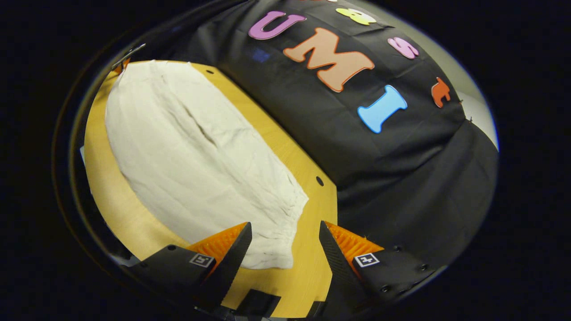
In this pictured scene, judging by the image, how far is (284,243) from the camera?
247mm

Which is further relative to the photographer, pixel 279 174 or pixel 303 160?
pixel 303 160

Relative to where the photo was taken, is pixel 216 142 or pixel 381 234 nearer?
pixel 216 142

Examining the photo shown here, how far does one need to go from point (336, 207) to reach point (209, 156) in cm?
56.1

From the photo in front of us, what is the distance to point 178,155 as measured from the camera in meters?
0.199

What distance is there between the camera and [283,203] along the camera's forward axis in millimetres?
329

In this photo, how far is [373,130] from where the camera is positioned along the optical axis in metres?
0.598

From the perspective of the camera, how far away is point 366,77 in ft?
1.562

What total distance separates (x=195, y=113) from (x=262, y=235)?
34.5cm

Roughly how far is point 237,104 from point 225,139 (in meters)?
0.324

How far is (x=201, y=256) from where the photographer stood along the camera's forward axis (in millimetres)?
64

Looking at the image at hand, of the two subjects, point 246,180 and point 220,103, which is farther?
point 220,103

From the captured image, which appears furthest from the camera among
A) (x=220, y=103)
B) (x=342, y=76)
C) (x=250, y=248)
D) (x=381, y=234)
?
(x=381, y=234)

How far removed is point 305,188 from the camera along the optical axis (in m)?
0.498

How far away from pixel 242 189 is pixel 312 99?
0.566 metres

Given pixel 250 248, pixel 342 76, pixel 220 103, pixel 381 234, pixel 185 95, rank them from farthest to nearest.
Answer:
pixel 381 234, pixel 342 76, pixel 220 103, pixel 185 95, pixel 250 248

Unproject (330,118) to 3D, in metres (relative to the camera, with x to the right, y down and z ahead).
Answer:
(0.212, -0.243, 0.629)

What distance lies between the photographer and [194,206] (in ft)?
0.566

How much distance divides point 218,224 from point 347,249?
0.181m

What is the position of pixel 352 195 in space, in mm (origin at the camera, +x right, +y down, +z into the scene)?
(411, 222, 795)

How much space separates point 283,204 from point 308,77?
0.617m

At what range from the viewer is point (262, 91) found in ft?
2.171

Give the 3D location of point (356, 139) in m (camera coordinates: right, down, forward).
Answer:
(0.348, -0.135, 0.639)
